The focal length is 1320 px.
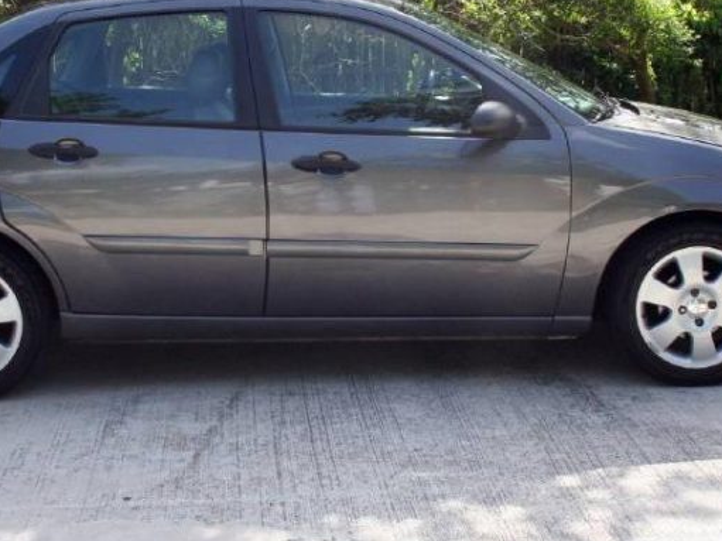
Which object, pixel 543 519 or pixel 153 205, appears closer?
pixel 543 519

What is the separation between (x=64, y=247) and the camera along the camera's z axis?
17.0 feet

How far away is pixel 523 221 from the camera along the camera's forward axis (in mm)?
5257

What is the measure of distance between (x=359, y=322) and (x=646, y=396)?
119 centimetres

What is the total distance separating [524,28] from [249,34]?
5716mm

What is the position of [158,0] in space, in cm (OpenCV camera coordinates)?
(-83, -111, 532)

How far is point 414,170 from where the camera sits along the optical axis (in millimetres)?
5200

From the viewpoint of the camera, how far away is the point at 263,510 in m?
4.29

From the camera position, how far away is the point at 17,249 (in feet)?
17.2

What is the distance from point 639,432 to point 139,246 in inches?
80.7

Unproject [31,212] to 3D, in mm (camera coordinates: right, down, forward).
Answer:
(-1297, -227, 5139)

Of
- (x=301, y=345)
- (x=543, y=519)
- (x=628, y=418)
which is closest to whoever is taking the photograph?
(x=543, y=519)

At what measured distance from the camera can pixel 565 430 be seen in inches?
197

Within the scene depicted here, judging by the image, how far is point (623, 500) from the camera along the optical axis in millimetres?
4372

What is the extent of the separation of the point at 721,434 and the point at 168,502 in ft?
6.75

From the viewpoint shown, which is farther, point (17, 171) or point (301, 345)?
point (301, 345)

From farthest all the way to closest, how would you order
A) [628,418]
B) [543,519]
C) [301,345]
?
[301,345] → [628,418] → [543,519]

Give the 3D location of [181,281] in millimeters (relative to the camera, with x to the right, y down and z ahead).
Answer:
(-718, 45, 5254)

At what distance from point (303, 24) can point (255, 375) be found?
1512 mm

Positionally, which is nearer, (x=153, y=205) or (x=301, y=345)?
(x=153, y=205)

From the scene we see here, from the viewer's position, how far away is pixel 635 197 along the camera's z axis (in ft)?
17.2

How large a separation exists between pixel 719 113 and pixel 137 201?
9756 millimetres

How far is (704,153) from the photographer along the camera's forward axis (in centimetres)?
534
